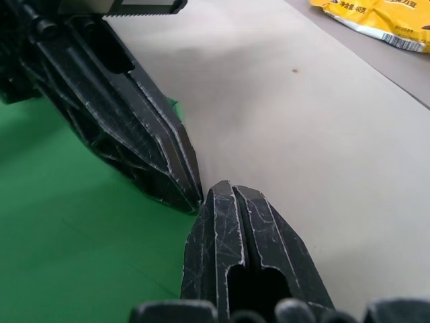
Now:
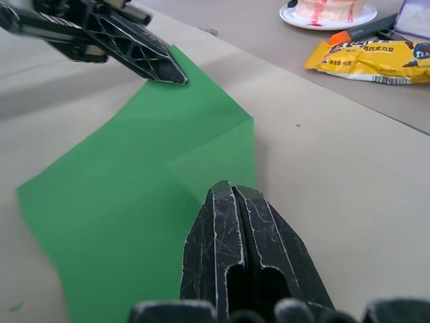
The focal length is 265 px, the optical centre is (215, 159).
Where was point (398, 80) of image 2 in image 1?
[411, 44]
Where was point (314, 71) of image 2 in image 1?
[320, 11]
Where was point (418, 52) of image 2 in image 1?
out of view
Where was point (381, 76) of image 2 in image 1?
[393, 35]
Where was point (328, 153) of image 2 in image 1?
[328, 112]
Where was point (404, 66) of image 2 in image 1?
[423, 27]
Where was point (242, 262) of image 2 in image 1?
on the gripper
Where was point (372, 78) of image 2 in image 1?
[382, 36]
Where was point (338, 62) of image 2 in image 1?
[351, 7]
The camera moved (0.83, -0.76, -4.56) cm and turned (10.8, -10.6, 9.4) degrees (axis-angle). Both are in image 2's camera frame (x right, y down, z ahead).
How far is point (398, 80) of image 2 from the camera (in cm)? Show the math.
Same point in image 1: (411, 44)
Lens distortion: small
Corrected for the turn = (411, 44) rotated by (-10.8, 10.6, -9.4) degrees = (458, 50)
Disparity in x = 458 − 398 = 60 px
Pixels from centre = 458 − 215 = 243 px
Depth = (focal length × move right − pixels from centre × move ahead) / disparity = (265 × 0.83 − 243 × (-4.56)) / 60 = (219.95 − (-1108.08)) / 60 = 1328.03 / 60 = 22.1 cm
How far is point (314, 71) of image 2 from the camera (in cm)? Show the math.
Same point in image 1: (320, 11)
Lens distortion: small
Corrected for the turn = (320, 11) rotated by (-10.8, 10.6, -9.4) degrees = (346, 43)
Disparity in x = 346 − 314 = 32 px
Pixels from centre = 346 − 215 = 131 px
Depth = (focal length × move right − pixels from centre × move ahead) / disparity = (265 × 0.83 − 131 × (-4.56)) / 32 = (219.95 − (-597.36)) / 32 = 817.31 / 32 = 25.5 cm
